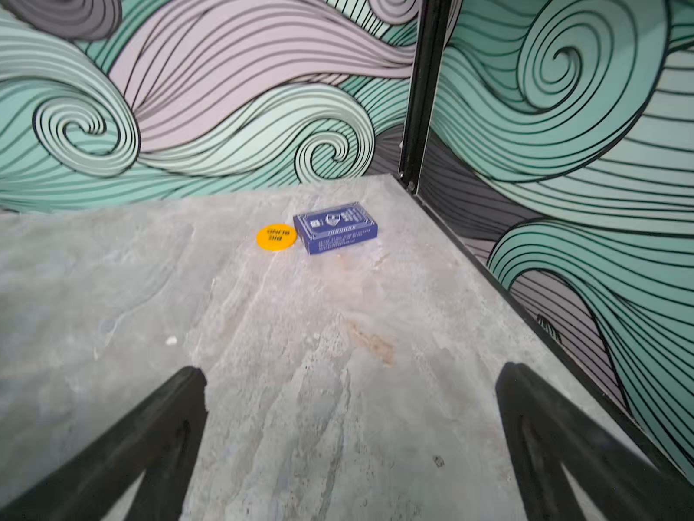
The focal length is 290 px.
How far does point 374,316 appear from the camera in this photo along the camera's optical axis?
1.001ft

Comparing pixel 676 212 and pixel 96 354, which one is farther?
pixel 96 354

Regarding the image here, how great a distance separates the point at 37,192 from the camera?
15.14 inches

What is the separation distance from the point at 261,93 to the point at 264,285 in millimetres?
268

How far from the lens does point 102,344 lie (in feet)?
0.87

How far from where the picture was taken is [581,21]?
0.838 ft

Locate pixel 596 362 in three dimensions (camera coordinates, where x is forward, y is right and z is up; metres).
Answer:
(0.295, 0.251, -0.096)

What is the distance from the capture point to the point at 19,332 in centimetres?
27.1

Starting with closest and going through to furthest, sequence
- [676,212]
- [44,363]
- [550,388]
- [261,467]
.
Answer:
[550,388] < [261,467] < [676,212] < [44,363]

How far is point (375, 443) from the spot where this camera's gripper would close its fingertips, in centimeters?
13.2

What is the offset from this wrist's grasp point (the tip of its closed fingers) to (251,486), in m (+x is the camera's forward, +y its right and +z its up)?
(0.088, -0.060, -0.081)

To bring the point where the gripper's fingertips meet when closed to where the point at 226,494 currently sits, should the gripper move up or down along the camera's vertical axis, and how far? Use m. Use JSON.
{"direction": "down", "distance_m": 0.083}

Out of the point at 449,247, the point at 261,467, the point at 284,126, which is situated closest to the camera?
the point at 261,467

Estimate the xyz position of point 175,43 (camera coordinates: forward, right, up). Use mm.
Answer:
(368, -219, 257)

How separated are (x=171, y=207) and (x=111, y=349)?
255 mm

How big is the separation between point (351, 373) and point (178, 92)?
1.321ft

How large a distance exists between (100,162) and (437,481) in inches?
20.27

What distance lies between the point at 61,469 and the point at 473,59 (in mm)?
491

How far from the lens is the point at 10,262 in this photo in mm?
363

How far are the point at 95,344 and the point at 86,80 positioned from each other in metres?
0.30

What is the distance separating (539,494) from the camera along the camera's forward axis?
6.9 centimetres

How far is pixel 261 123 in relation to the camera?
0.44m

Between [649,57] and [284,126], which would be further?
[284,126]

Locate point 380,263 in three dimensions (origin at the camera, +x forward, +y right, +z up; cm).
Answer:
(37.8, 4.3, -0.3)

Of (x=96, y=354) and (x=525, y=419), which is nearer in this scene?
(x=525, y=419)

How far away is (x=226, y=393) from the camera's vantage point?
23.2 centimetres

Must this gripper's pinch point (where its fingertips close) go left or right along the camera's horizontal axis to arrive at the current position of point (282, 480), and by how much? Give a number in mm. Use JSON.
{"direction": "left", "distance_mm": 42}
